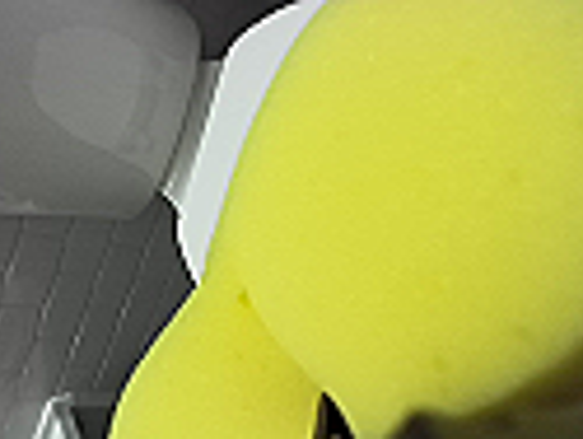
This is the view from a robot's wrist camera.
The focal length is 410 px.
- Tell me if pixel [90, 119] is nearer to the camera than 30 cm.
= No.
- How much distance separates the camera from pixel [156, 25]? Give it in cm.
= 56.9
- How far from the camera would you say pixel [67, 91] is? Give it in cm.
= 51.1
- Looking at this photo, what's the depth of pixel [44, 35]? Give it in cm.
= 47.7
- depth of pixel [156, 39]
Give it in cm.
= 56.8
- how far away is pixel [156, 25] from pixel [44, 35]
Give it in cm.
= 14.7
